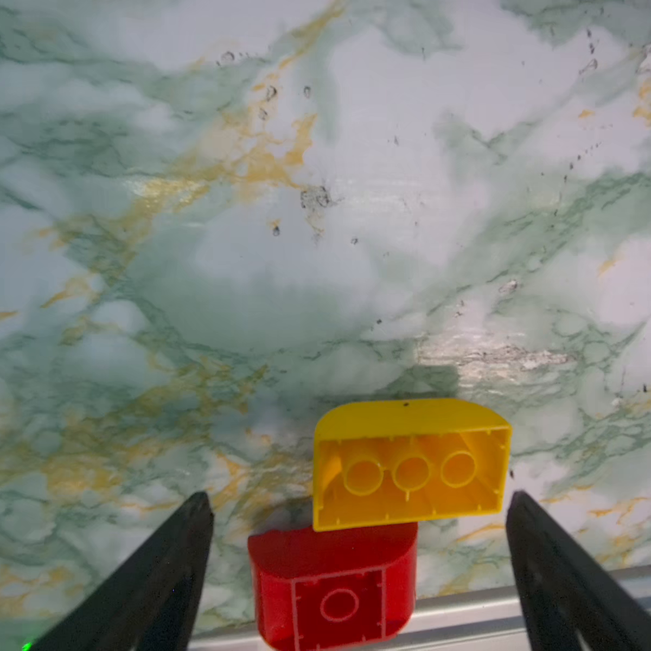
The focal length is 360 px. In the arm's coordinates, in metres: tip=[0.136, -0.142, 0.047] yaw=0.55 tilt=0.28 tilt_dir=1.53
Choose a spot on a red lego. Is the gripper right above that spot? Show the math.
Red lego: at (332, 586)
Going straight down, the gripper lands at: (341, 459)
Offset right in the picture: about -0.003 m
Offset up in the picture: about -0.046 m
Picture right, in the arm's axes = (cos(yaw), sin(yaw)) = (cos(0.55), sin(0.55)) = (0.853, 0.523)
Picture up, in the arm's axes = (-sin(yaw), cos(yaw)) = (-0.523, 0.853)
Move = offset right * picture right + offset up * picture up = -0.003 * (0.853, 0.523) + (-0.046) * (-0.523, 0.853) = (0.021, -0.041) m
Target = tip + move = (0.136, -0.142) + (0.021, -0.041) = (0.157, -0.183) m
Distance to move = sqrt(0.021^2 + (-0.041)^2) = 0.046 m
Lined up (within 0.02 m)? 0.046 >= 0.02, so no
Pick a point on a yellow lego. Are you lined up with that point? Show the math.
Yellow lego: at (411, 461)
Going straight down, the gripper lands at: (341, 459)
Offset right in the picture: about 0.024 m
Offset up in the picture: about -0.004 m
Picture right, in the arm's axes = (cos(yaw), sin(yaw)) = (cos(0.55), sin(0.55)) = (0.853, 0.523)
Picture up, in the arm's axes = (-sin(yaw), cos(yaw)) = (-0.523, 0.853)
Move = offset right * picture right + offset up * picture up = 0.024 * (0.853, 0.523) + (-0.004) * (-0.523, 0.853) = (0.023, 0.009) m
Target = tip + move = (0.136, -0.142) + (0.023, 0.009) = (0.159, -0.133) m
Distance to move = sqrt(0.023^2 + 0.009^2) = 0.025 m
Lined up (within 0.02 m)? 0.025 >= 0.02, so no
